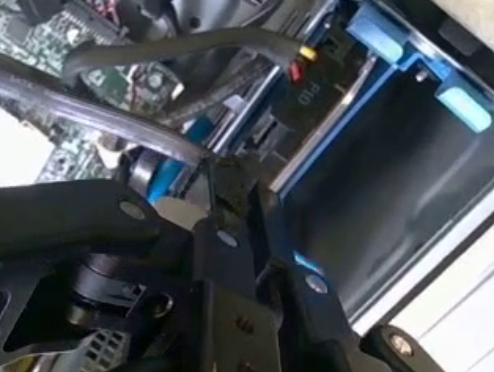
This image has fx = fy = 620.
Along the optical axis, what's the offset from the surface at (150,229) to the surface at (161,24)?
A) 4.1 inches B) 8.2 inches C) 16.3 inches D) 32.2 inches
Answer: B
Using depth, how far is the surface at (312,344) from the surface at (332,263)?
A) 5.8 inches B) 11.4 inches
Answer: A
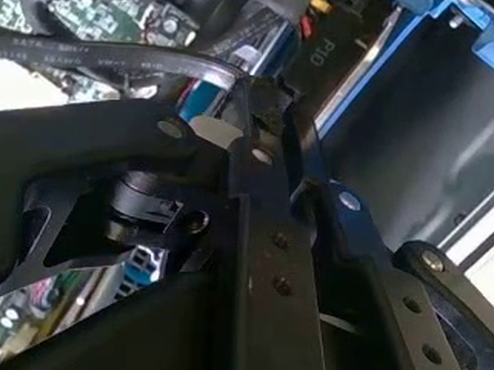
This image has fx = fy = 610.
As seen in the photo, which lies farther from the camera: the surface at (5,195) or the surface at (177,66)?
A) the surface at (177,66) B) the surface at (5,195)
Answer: A
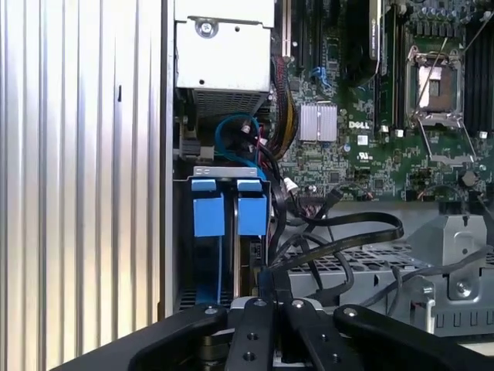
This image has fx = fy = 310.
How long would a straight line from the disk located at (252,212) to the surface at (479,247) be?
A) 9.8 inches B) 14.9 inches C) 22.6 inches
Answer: A
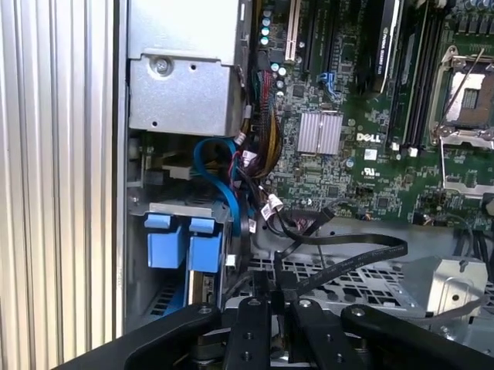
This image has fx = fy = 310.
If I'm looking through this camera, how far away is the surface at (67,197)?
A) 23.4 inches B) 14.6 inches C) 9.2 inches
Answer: B
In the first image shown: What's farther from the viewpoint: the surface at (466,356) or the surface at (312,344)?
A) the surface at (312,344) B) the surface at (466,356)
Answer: B
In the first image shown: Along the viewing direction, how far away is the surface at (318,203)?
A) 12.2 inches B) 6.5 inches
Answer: A
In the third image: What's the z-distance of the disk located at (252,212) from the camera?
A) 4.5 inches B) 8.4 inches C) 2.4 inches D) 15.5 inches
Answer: B
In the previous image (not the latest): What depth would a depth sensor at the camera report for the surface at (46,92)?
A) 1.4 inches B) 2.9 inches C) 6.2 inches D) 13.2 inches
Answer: D
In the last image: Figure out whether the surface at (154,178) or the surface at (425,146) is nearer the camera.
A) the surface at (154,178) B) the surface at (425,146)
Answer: A
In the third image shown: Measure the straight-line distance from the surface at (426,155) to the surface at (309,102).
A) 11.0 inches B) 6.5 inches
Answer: B
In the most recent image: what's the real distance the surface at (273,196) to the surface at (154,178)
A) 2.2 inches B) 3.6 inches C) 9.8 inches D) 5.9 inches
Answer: D
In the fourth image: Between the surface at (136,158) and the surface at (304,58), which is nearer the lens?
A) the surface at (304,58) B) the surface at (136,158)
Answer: B
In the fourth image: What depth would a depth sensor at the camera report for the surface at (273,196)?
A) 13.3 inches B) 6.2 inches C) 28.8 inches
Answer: A
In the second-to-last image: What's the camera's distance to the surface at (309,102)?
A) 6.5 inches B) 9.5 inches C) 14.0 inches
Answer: C
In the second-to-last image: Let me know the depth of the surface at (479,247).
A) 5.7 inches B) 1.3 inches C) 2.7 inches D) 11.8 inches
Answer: D
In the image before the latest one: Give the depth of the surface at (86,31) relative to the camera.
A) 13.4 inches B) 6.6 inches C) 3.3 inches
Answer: A
